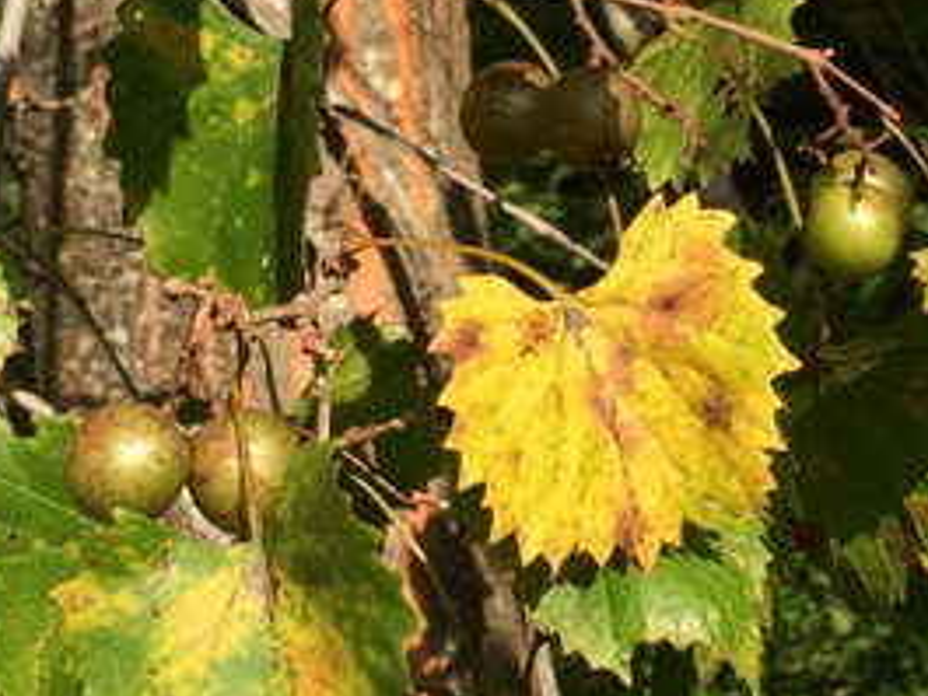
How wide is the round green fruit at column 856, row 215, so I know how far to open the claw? Approximately 1.9 centimeters.
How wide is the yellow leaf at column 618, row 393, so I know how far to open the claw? Approximately 5.4 centimeters.
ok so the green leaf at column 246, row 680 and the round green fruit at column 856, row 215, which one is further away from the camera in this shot The round green fruit, I'd say.
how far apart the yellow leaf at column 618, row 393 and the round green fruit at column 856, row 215 About 9.0 centimeters apart.
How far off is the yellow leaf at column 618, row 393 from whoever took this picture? About 39.6 centimeters.
